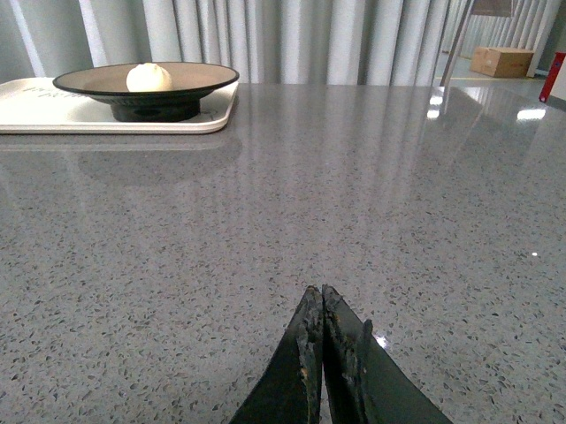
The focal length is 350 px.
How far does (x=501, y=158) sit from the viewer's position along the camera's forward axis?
0.368 metres

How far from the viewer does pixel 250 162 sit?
0.347 m

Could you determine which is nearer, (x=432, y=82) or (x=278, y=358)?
(x=278, y=358)

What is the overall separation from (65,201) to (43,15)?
55.2cm

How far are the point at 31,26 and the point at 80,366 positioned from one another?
715 millimetres

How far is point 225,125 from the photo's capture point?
0.438 meters

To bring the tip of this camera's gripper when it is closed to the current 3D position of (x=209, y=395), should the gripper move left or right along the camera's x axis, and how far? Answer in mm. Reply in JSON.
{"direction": "left", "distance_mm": 37}

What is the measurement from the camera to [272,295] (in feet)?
0.616

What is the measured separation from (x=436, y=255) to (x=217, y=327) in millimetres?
141

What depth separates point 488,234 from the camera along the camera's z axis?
0.242 m

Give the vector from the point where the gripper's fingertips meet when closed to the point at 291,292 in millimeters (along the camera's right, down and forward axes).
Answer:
(-4, 19, 89)

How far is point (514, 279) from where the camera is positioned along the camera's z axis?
7.97 inches

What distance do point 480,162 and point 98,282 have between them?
14.07 inches

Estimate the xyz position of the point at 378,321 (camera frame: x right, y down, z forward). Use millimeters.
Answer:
(47, 52, 173)

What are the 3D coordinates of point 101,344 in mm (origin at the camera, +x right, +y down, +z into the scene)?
(-83, 58, 158)

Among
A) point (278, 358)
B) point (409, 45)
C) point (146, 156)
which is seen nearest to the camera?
point (278, 358)

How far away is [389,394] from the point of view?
2.43 inches

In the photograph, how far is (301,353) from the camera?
71mm

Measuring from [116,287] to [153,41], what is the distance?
1.926ft

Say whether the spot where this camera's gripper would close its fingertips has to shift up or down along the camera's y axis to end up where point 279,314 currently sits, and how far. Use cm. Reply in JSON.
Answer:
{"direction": "down", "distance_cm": 2.7}

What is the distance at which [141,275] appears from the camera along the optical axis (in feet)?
0.653

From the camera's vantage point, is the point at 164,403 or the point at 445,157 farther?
the point at 445,157

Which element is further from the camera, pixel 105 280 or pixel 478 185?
pixel 478 185

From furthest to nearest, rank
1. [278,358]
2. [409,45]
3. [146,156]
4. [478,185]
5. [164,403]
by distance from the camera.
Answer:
[409,45] > [146,156] > [478,185] > [164,403] > [278,358]

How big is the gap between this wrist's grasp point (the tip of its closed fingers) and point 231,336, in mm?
79

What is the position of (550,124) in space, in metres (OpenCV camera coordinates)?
(0.367, -0.127, 0.479)

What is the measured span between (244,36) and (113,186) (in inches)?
17.78
